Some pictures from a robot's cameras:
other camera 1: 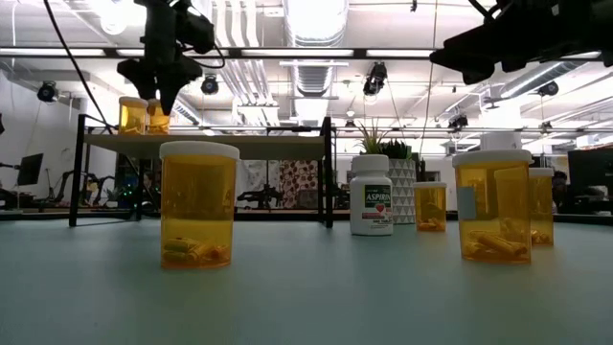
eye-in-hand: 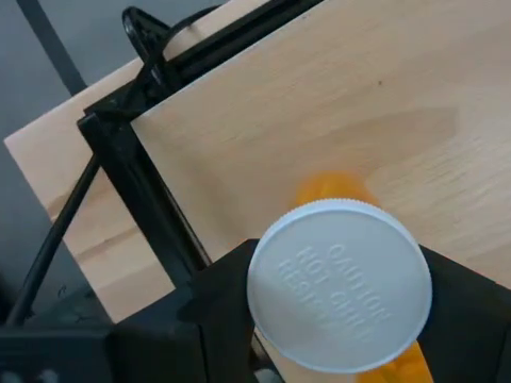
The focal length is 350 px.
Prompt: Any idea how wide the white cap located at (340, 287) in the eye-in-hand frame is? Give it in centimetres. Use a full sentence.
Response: The white cap located at (340, 287) in the eye-in-hand frame is approximately 4.4 cm in width.

